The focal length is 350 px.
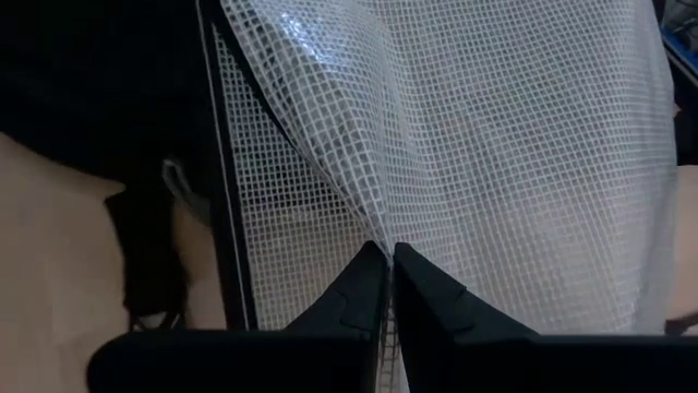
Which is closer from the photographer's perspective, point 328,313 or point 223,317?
point 328,313

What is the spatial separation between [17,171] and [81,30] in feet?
0.265

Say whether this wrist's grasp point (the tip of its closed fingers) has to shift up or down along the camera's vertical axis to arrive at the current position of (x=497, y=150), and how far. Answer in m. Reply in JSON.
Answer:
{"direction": "up", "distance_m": 0.040}

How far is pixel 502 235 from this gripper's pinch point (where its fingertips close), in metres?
0.067

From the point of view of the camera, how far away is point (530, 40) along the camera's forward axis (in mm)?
182

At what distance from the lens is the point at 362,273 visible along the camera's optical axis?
0.081 metres

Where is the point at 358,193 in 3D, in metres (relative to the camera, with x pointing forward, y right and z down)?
(0.095, 0.002, -0.001)

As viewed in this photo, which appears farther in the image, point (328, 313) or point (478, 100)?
point (478, 100)

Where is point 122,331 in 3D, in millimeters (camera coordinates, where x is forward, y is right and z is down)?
(163, -107, 62)

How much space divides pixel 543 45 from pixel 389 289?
0.164 metres

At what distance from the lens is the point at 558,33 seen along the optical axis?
0.184 metres

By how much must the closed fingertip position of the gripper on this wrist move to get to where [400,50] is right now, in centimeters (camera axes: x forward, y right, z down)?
(5.3, 1.2, -8.6)

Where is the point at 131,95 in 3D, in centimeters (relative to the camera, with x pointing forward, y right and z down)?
(17.4, -10.9, -5.1)

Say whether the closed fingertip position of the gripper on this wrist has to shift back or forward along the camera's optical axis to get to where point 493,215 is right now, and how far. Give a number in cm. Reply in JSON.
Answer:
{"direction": "forward", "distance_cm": 4.2}

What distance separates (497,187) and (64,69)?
21.0 cm

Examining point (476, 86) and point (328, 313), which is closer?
point (328, 313)

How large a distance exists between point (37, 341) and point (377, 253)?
0.166 meters

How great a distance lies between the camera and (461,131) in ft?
0.528

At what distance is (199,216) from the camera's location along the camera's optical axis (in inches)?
7.46

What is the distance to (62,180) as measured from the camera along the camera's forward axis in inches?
7.30

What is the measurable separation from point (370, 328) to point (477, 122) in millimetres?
131

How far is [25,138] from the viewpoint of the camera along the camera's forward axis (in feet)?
0.562

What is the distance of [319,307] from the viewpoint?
0.066m

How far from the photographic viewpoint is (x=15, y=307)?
0.521 ft

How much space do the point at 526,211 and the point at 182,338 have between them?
15.1cm
